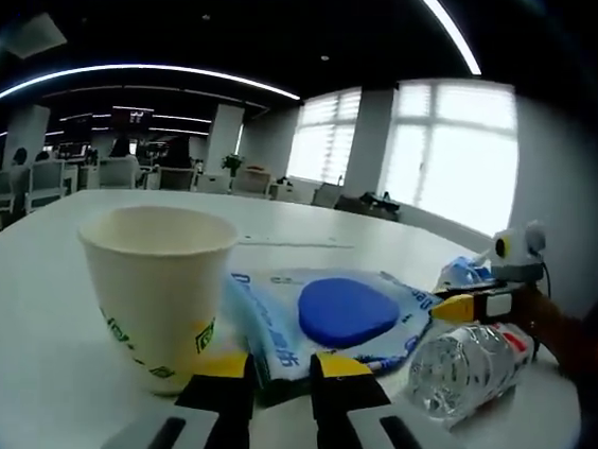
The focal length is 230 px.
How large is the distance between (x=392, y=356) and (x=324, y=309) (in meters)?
0.069

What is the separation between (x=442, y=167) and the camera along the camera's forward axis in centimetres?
207.0

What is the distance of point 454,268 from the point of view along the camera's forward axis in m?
0.337

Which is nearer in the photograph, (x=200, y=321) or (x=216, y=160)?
(x=200, y=321)

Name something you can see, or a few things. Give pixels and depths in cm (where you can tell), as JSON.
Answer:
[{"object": "blue-and-white printed plastic bag", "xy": [412, 313], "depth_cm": 19.5}, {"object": "clear water bottle", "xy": [472, 366]}, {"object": "large white table", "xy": [48, 300]}, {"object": "paper cup", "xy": [159, 290], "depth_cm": 5.7}, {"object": "blue rounded disc", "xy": [343, 310], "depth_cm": 18.0}]

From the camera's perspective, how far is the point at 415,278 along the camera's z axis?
357mm

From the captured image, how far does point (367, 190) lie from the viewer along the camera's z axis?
2904 mm

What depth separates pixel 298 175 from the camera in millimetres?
4316

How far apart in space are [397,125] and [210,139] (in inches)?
153.42

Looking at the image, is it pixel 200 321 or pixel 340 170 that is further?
pixel 340 170

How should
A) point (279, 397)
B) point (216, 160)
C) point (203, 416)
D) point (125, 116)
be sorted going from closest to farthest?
point (203, 416) → point (279, 397) → point (125, 116) → point (216, 160)

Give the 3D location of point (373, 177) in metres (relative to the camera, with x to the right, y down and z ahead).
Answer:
(0.988, -0.632, 2.832)

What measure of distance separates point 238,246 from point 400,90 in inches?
128.66

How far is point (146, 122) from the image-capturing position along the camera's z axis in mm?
2433

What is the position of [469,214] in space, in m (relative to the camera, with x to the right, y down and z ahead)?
(1.715, -0.153, 1.790)

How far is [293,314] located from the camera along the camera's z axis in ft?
0.546

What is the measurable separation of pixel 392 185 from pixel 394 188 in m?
0.051

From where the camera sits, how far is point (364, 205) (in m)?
2.447
